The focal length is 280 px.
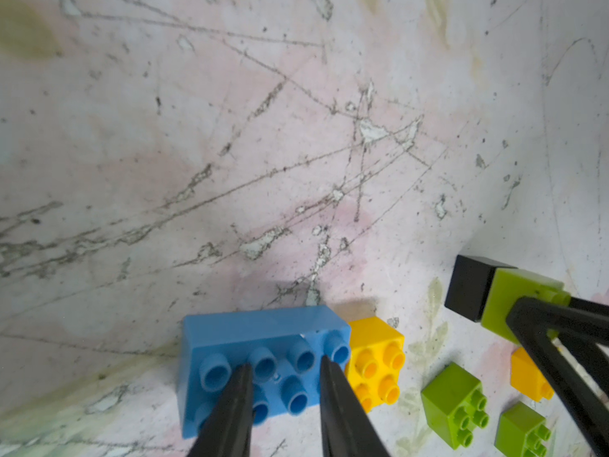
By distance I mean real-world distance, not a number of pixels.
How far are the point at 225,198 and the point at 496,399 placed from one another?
0.880ft

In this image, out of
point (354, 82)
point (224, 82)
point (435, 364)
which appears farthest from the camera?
point (435, 364)

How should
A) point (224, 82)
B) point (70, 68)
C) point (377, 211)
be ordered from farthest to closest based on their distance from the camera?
1. point (377, 211)
2. point (224, 82)
3. point (70, 68)

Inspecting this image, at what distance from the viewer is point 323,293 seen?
131 millimetres

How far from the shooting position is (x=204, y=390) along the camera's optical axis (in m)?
0.09

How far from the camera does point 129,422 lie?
0.10m

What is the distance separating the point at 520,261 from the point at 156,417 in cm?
24.2

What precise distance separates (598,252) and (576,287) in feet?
0.14

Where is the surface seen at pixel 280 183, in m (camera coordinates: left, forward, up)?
(0.010, 0.109, 0.017)

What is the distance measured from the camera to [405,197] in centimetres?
14.4

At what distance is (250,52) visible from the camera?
94 millimetres

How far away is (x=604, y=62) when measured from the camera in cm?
21.7

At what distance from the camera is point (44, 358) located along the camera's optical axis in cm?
8.2

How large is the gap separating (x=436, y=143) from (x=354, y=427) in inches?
5.04

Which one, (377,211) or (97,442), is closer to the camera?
(97,442)

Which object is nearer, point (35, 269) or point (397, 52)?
point (35, 269)

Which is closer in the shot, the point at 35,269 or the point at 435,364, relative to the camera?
the point at 35,269

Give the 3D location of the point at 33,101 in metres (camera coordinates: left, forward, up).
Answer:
(0.072, 0.069, 0.032)

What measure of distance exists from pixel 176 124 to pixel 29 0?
0.139 ft

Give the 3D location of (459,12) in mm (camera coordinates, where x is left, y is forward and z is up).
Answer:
(-74, 137, 97)

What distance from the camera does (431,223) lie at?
0.16 meters

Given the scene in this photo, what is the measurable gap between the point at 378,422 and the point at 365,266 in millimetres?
95

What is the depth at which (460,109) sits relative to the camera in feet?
0.49
